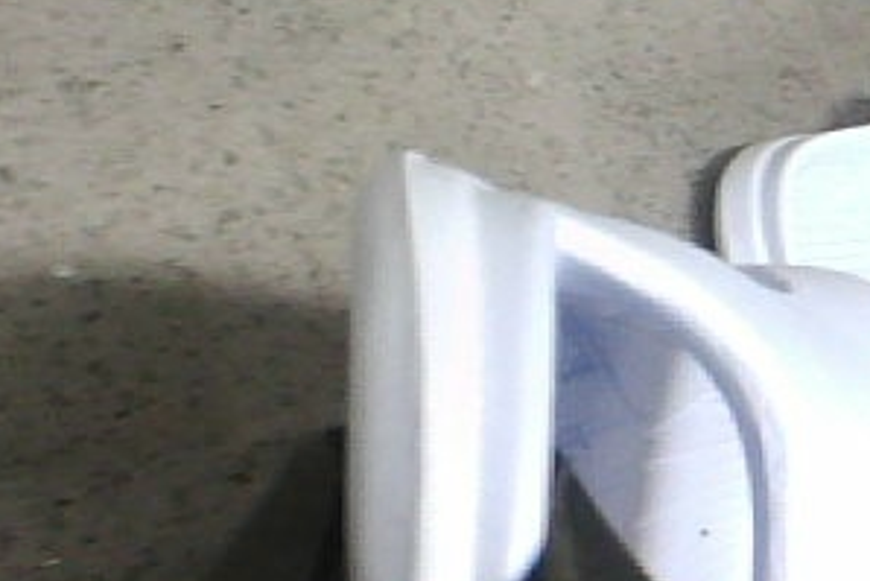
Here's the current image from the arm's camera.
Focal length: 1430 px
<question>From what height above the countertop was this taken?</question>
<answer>The camera is 0.195 m above the countertop.</answer>
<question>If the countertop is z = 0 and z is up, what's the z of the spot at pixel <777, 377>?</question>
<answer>The spot at pixel <777, 377> is 0.120 m above the countertop.</answer>
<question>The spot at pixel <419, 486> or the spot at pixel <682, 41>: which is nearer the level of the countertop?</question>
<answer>The one that's lower is the spot at pixel <682, 41>.</answer>
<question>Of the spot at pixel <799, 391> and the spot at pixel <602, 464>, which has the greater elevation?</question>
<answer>The one that's higher is the spot at pixel <799, 391>.</answer>
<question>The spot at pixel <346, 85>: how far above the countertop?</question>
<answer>The spot at pixel <346, 85> is 0.000 m above the countertop.</answer>
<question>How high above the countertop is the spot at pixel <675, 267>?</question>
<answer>Measured up from the countertop, the spot at pixel <675, 267> is at 0.117 m.</answer>
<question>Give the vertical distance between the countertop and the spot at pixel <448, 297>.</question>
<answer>The spot at pixel <448, 297> is 0.120 m above the countertop.</answer>
